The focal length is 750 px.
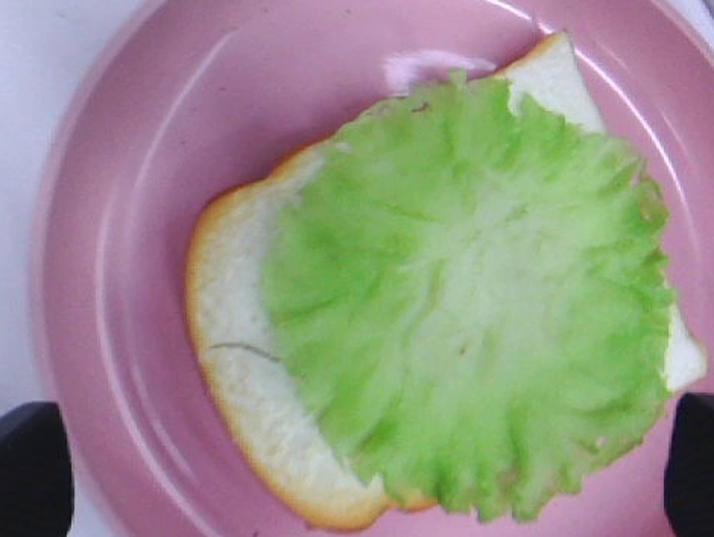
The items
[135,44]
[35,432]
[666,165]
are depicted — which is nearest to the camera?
[35,432]

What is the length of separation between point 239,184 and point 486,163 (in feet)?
0.23

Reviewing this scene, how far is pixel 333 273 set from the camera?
0.19 meters

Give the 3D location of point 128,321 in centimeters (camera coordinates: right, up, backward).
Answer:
(-6.0, -1.4, -20.0)

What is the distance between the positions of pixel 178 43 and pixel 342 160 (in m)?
0.05

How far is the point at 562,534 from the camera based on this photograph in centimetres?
22.3

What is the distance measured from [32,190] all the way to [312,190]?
0.08 meters

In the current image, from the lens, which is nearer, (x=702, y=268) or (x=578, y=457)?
(x=578, y=457)

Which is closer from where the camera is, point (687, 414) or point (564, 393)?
point (687, 414)

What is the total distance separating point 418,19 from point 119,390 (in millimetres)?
132

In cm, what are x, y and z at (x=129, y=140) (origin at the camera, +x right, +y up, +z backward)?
(-5.9, 3.3, -19.7)

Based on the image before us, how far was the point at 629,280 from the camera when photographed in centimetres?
21.1

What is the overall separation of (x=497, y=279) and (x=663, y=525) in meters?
0.09

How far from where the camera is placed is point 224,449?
0.20 metres

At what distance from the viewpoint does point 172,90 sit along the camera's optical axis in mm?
201

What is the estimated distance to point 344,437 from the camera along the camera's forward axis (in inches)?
7.57

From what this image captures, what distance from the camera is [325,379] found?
0.19m

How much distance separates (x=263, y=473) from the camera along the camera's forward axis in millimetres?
193

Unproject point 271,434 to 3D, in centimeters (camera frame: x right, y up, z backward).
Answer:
(-2.2, -4.2, -19.2)

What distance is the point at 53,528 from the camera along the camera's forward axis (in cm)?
11.5

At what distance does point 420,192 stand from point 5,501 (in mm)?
125

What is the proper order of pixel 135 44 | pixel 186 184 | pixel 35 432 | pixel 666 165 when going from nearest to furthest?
1. pixel 35 432
2. pixel 135 44
3. pixel 186 184
4. pixel 666 165
